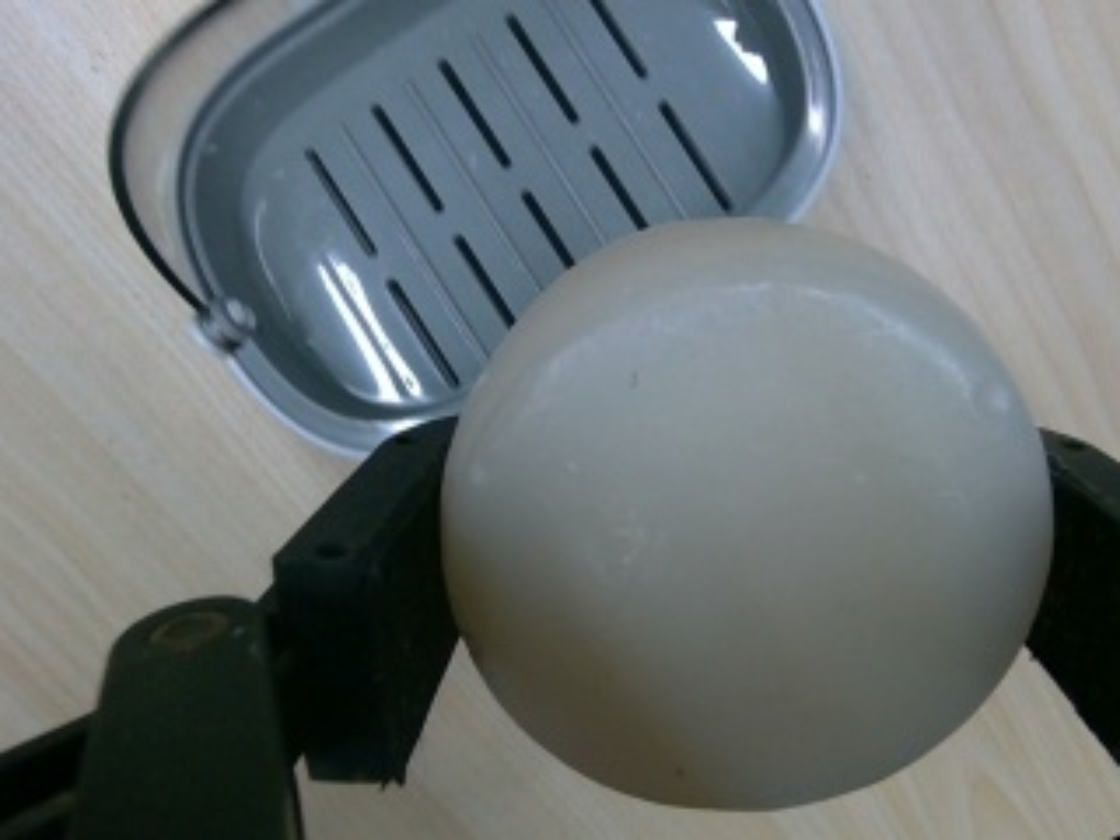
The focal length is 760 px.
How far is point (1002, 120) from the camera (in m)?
0.20
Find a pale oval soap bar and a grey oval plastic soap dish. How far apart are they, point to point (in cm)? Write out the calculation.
Pale oval soap bar: pixel (747, 526), depth ≈ 7.5 cm
Grey oval plastic soap dish: pixel (386, 152), depth ≈ 17.7 cm
Offset across the image ≈ 10.3 cm
Depth offset = 17.7 - 7.5 = 10.2 cm
Straight-line distance = sqrt(offset across the image^2 + depth offset^2) = sqrt(10.3^2 + 10.2^2) = 14.5 cm
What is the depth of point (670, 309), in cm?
7.0
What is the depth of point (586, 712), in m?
0.08
